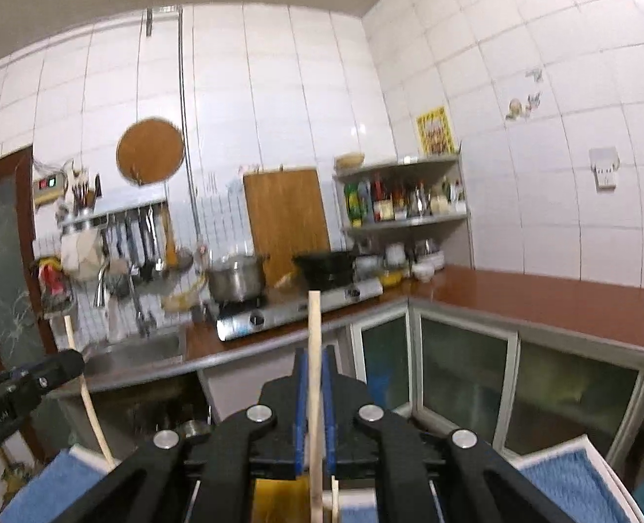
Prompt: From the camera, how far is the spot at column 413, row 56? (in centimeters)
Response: 155.4

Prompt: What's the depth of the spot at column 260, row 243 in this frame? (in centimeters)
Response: 156.0

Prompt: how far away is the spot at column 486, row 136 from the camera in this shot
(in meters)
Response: 1.315

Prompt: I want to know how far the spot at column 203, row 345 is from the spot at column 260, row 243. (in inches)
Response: 26.2

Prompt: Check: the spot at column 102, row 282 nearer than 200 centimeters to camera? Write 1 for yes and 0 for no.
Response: 1

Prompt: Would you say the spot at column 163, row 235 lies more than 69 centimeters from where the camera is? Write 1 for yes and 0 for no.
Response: 1

